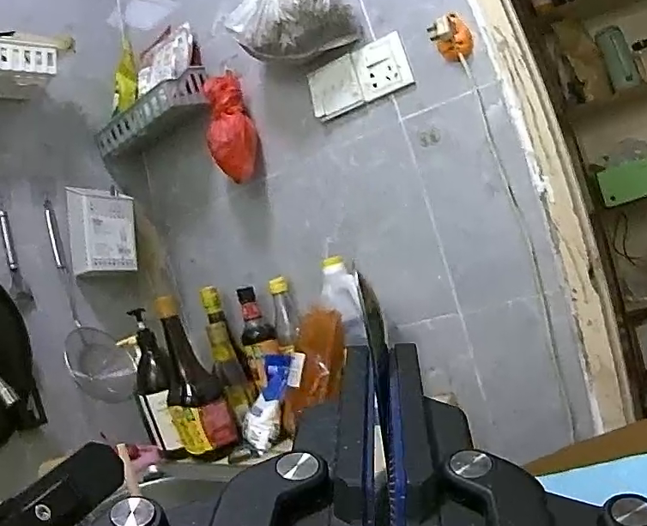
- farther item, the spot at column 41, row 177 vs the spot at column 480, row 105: the spot at column 41, row 177
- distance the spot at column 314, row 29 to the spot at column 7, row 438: 31 inches
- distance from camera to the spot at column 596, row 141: 69 inches
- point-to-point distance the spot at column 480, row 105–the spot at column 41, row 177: 30 inches
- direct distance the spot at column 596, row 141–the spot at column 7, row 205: 74 inches
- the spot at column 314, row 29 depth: 29 inches
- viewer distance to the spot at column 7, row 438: 27 inches
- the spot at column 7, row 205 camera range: 32 inches
